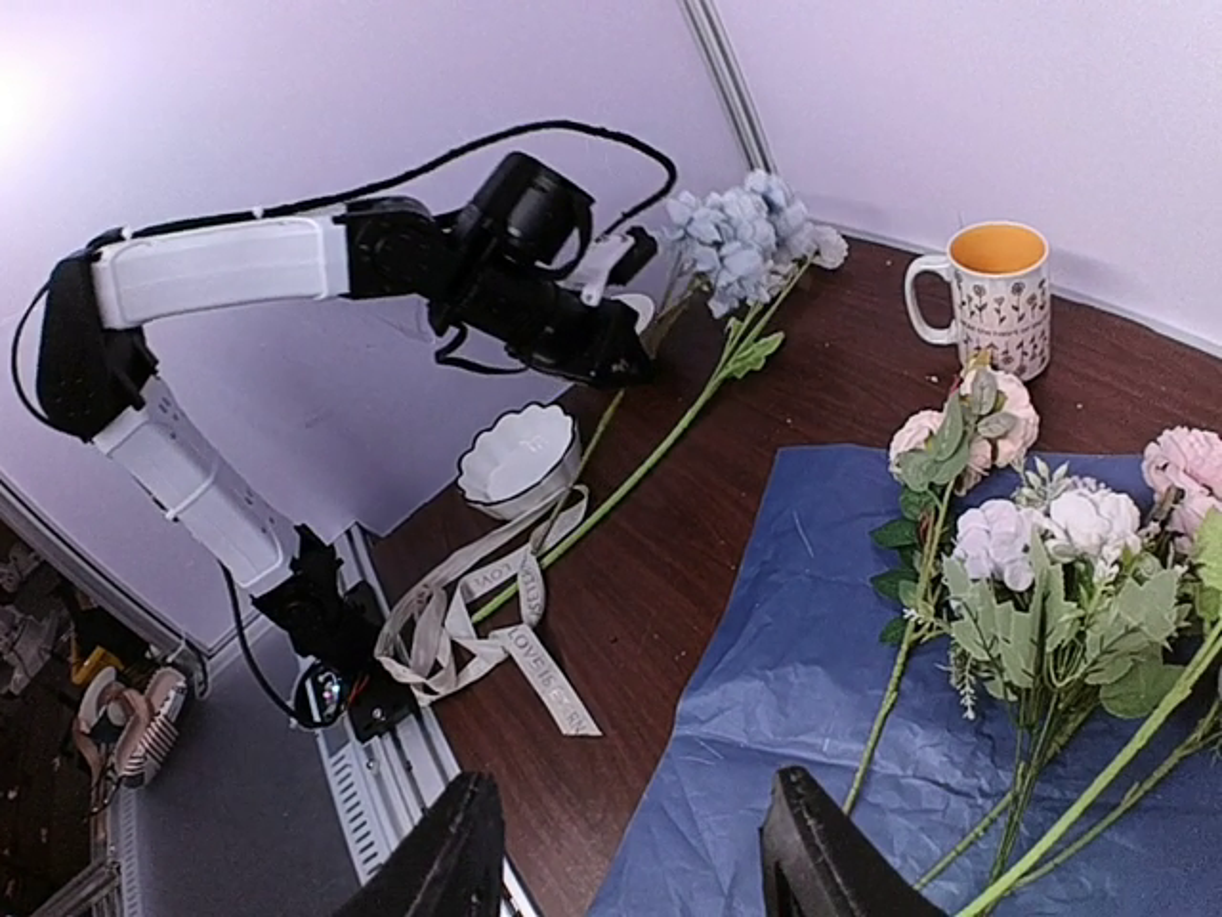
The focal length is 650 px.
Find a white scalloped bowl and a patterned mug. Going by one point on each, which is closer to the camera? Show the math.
White scalloped bowl: pixel (520, 463), depth ≈ 65.0 cm
Patterned mug: pixel (1016, 249), depth ≈ 45.9 cm
Compare the depths: 45.9 < 65.0
Closer to the camera: patterned mug
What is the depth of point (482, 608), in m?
0.571
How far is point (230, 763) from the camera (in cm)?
55.6
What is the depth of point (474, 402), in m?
0.790
